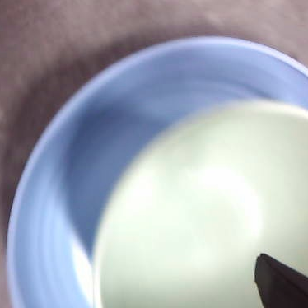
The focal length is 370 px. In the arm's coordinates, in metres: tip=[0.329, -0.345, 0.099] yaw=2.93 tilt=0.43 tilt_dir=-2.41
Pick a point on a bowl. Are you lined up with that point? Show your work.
Bowl: at (227, 242)
Spot straight below the gripper: (103, 249)
Gap right in the picture ≈ 0.081 m
Gap up in the picture ≈ -0.009 m
Picture right, in the arm's axes = (cos(yaw), sin(yaw)) = (cos(2.93), sin(2.93)) = (-0.978, 0.210)
Picture up, in the arm's axes = (-sin(yaw), cos(yaw)) = (-0.210, -0.978)
Move = gap right × picture right + gap up × picture up = 0.081 × (-0.978, 0.210) + (-0.009) × (-0.210, -0.978) = (-0.077, 0.026) m
Target = tip + move = (0.329, -0.345) + (-0.077, 0.026) = (0.252, -0.319) m
Length of the move = √((-0.077)² + 0.026²) = 0.081 m
Lined up (within 0.02 m)? 0.081 ≥ 0.02, so no
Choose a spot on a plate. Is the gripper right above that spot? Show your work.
Plate: at (55, 225)
Spot straight below the gripper: (103, 249)
Gap right in the picture ≈ -0.016 m
Gap up in the picture ≈ 0.006 m
Picture right, in the arm's axes = (cos(yaw), sin(yaw)) = (cos(2.93), sin(2.93)) = (-0.978, 0.210)
Picture up, in the arm's axes = (-sin(yaw), cos(yaw)) = (-0.210, -0.978)
Move = gap right × picture right + gap up × picture up = -0.016 × (-0.978, 0.210) + 0.006 × (-0.210, -0.978) = (0.014, -0.009) m
Target = tip + move = (0.329, -0.345) + (0.014, -0.009) = (0.343, -0.354) m
Length of the move = √(0.014² + (-0.009)²) = 0.017 m
Lined up (within 0.02 m)? 0.017 < 0.02, so yes
